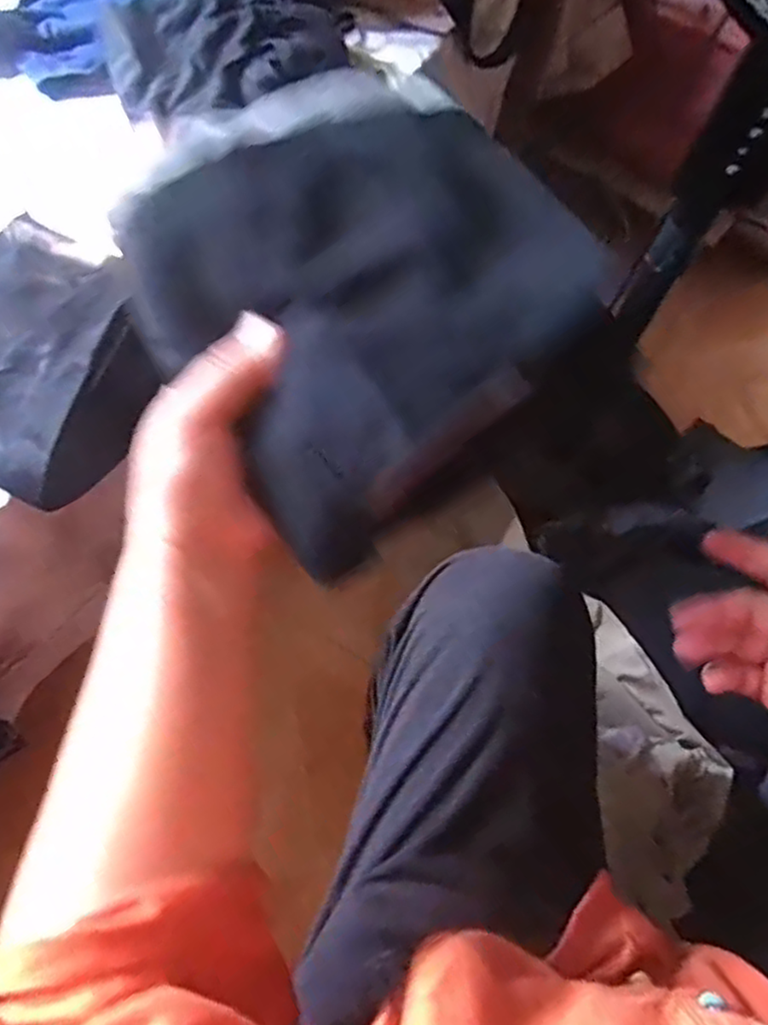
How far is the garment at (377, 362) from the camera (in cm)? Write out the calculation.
Opposite edges: (197, 119), (470, 481)
Physical size: about 22.7 cm
Size in pixels = sqrt((470 - 197)^2 + (481 - 119)^2) = 453 px
Focal length: about 680 px
Distance = focal length * physical size / size in pixels = 680 * 22.7 / 453 = 34.1 cm
